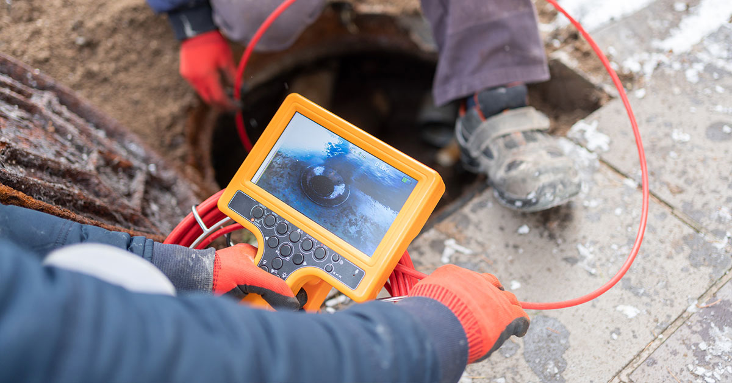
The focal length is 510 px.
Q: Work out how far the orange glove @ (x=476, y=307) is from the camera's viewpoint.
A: Roughly 51.4 cm
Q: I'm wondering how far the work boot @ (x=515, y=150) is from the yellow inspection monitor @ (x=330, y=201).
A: Roughly 29.8 cm
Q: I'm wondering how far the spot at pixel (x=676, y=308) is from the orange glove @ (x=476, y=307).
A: Roughly 32.4 cm
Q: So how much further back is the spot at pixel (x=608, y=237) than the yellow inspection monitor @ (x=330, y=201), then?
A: Roughly 12.9 cm
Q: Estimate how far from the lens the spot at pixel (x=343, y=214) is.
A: Roughly 58.0 cm
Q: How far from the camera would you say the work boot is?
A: Roughly 72.4 cm
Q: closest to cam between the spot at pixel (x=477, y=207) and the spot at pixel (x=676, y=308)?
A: The spot at pixel (x=676, y=308)
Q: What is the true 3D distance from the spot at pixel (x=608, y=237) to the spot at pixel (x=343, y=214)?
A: Roughly 39.3 cm
